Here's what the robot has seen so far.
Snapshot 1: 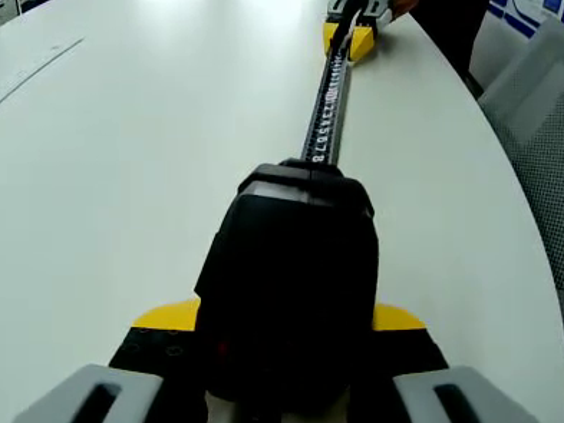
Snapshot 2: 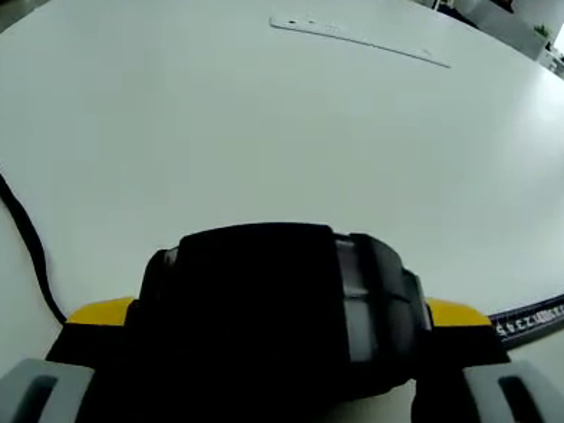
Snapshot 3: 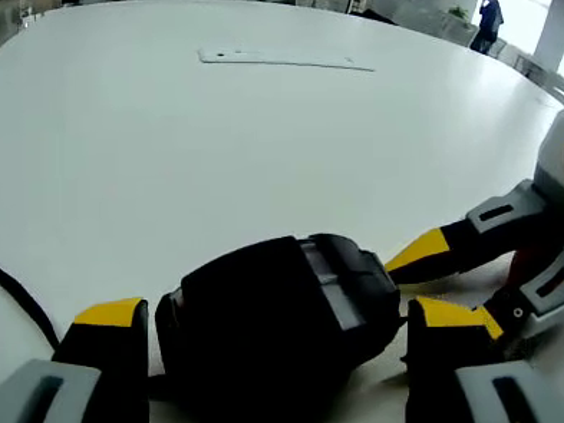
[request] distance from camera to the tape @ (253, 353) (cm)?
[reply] About 7.4 cm.
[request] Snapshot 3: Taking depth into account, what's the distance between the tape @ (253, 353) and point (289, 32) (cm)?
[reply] I'd say 64.5 cm.
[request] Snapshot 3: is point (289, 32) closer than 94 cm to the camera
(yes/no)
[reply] yes
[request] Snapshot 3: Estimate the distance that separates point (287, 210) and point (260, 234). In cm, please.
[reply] Close to 2.9 cm.
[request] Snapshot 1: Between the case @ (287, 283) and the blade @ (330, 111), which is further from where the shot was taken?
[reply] The blade is further away.
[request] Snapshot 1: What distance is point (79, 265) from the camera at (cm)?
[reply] Looks like 14.0 cm.
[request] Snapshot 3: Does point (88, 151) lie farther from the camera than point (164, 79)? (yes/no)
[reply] no
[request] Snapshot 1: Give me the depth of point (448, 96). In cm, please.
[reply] About 29.2 cm.
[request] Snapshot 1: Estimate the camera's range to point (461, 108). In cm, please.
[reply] 28.0 cm or so.
